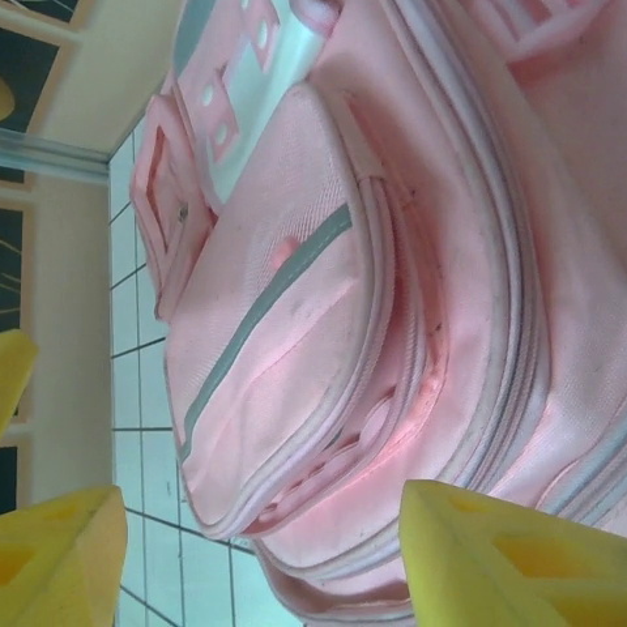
Determine the left-right offset of the backpack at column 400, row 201 from the fingertips. Give it in millimeters.
Estimate: 46 mm right.

What's the forward offset of the pink plastic buckle at column 260, row 18 from the fingertips along the tool axis? Give it in millimeters.
217 mm from the fingertips.

Please tell me how far I should go up or down in the gripper's own frame to center on the pink plastic buckle at column 260, row 18. Give it in millimeters.
Shift 92 mm up to line up.

Quick one: in the hand's frame, is the backpack up or down from the tool line, and how far? Give it in millimeters.
That's 32 mm up, gripper frame.

